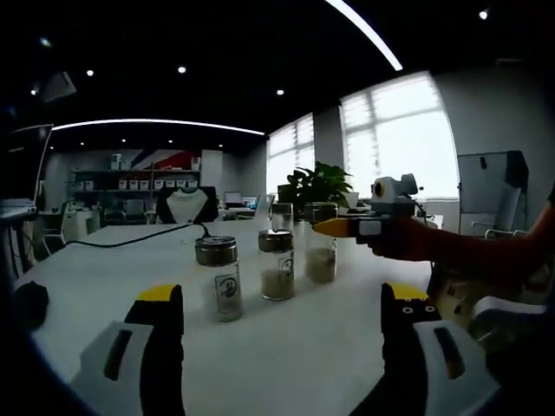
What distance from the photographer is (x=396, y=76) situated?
5.720 ft

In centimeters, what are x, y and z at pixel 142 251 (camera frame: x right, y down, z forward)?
(-37.5, 11.8, 36.7)

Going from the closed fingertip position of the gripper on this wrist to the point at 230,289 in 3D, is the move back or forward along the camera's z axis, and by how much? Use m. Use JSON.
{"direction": "forward", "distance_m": 0.036}

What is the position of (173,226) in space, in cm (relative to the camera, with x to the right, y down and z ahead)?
(-63.5, 11.2, 91.4)

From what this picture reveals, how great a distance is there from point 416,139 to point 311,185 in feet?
6.076

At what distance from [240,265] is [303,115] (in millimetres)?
3665

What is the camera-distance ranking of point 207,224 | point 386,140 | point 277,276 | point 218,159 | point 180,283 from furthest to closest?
point 218,159
point 386,140
point 207,224
point 180,283
point 277,276

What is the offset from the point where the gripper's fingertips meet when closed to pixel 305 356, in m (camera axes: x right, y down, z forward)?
(0.020, 0.071, -0.014)

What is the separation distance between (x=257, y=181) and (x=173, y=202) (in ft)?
12.624

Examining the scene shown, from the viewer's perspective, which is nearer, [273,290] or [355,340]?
[355,340]

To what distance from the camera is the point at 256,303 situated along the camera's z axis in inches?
7.95

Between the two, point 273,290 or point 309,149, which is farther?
point 309,149

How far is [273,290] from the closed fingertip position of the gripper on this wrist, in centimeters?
10.3

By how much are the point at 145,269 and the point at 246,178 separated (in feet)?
17.409

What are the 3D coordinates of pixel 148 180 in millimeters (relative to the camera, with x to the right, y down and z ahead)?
(-3549, -698, 3802)

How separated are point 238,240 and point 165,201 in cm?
87.0

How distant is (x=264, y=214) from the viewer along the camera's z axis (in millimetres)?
2600

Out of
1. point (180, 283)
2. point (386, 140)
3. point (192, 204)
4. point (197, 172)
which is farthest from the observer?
point (197, 172)

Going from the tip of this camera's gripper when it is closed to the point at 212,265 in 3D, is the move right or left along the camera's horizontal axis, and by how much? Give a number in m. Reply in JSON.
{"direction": "left", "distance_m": 0.064}

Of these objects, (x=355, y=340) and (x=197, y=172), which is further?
(x=197, y=172)

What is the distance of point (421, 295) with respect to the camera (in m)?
0.074

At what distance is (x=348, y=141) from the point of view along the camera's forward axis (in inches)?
104.51

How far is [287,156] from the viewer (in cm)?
391.1

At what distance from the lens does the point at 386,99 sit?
2.007 m

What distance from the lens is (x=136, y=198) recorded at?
358.0cm

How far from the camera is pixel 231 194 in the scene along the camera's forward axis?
3.420 m

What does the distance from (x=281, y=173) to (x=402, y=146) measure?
8.838 feet
